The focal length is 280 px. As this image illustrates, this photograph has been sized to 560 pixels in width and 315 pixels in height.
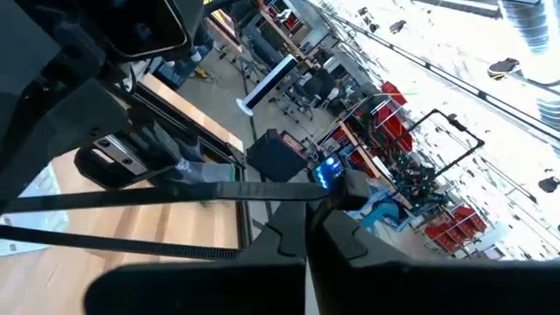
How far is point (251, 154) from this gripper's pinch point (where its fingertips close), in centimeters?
291.4

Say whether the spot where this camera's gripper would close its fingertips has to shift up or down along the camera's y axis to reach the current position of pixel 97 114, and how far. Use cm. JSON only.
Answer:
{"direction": "up", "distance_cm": 4.1}

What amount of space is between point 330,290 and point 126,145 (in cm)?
16.6

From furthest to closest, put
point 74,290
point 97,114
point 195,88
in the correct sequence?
point 195,88
point 74,290
point 97,114

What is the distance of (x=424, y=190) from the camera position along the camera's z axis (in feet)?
12.416

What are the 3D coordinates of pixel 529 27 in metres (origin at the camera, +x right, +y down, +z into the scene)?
(2.439, -1.262, 2.730)

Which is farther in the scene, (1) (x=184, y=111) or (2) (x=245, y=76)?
(2) (x=245, y=76)

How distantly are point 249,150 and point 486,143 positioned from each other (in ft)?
10.656

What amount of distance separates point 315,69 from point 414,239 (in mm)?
3002

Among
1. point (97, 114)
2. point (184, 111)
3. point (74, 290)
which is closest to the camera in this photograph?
point (97, 114)

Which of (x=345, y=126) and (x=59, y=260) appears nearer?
(x=59, y=260)

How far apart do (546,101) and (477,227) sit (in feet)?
5.788

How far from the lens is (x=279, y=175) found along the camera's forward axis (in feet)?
10.462

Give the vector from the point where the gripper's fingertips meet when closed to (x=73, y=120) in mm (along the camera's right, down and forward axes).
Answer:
(-108, -36, 24)

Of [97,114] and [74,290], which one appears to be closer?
[97,114]

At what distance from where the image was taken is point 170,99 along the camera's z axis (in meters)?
0.685

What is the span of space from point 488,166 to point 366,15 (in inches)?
121.42

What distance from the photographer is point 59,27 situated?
12.3cm

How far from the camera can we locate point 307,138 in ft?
14.815

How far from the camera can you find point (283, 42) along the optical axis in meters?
4.464

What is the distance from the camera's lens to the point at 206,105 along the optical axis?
9.970 ft

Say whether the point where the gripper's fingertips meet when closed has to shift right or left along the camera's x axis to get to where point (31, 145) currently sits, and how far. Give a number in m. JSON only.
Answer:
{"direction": "left", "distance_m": 0.108}

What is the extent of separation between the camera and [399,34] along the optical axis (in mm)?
4718

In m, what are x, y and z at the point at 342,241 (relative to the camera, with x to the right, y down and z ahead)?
(0.015, 0.020, 0.067)

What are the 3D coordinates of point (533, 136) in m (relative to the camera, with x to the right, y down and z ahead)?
(3.164, -0.263, 3.485)

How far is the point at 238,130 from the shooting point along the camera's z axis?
320.7cm

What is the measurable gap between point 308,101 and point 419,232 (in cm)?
259.9
